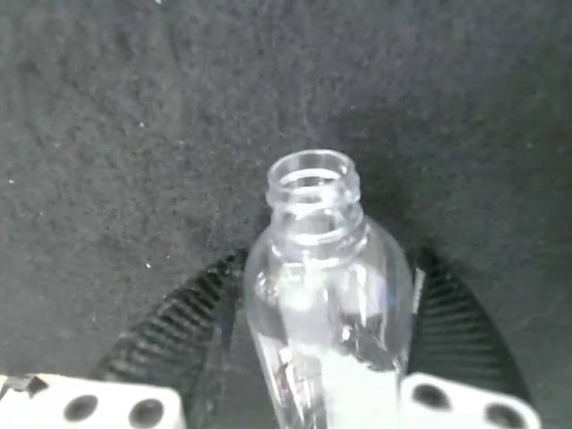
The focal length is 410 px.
Give me the depth of pixel (138, 198). Answer in inches. Digits only.

4.7

Can you tell how far pixel (559, 150) is from the camera, in inches? Digits only.

3.6

Could you work out the distance between pixel (559, 150) and pixel (547, 285), in inches? Digits only.

1.6

how far away is pixel (235, 141) from the camera in this shot
Answer in inches. Digits only.

4.1

If you measured straight from pixel (138, 198) to pixel (246, 383) with a ruler, what would you get, in inches? Digits only.

3.5

What depth does the camera see pixel (448, 42) at, in inches? Digits only.

3.3

Tell me the distance from the viewpoint to pixel (547, 285). Answer in inches. Digits only.

4.4

how far away is pixel (448, 42) from pixel (235, 141)
Answer in inches. Digits only.

2.1

